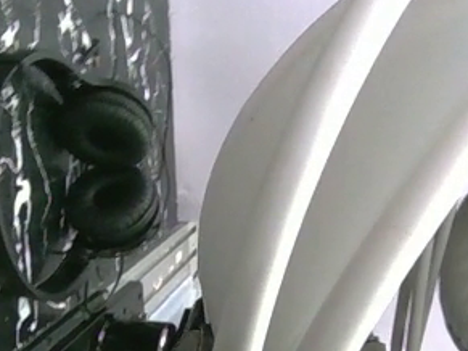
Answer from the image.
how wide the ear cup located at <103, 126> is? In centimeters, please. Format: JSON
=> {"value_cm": 6.7}
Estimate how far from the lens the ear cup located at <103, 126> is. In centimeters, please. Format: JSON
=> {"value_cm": 48.8}
